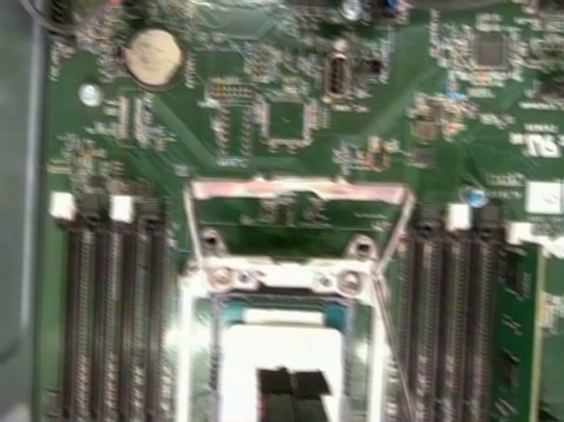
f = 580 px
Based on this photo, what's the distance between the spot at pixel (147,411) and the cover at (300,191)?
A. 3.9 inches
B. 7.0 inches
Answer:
A. 3.9 inches
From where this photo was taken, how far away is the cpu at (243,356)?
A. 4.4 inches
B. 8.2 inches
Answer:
B. 8.2 inches
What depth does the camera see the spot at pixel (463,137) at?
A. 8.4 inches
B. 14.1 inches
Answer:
A. 8.4 inches
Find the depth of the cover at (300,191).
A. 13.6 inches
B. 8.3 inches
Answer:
B. 8.3 inches
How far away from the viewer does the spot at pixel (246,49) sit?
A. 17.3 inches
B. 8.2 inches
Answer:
B. 8.2 inches
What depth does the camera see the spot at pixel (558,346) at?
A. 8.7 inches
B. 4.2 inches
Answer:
A. 8.7 inches
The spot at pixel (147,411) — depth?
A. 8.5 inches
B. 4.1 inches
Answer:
A. 8.5 inches
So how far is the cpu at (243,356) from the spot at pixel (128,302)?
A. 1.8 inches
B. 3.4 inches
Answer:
A. 1.8 inches
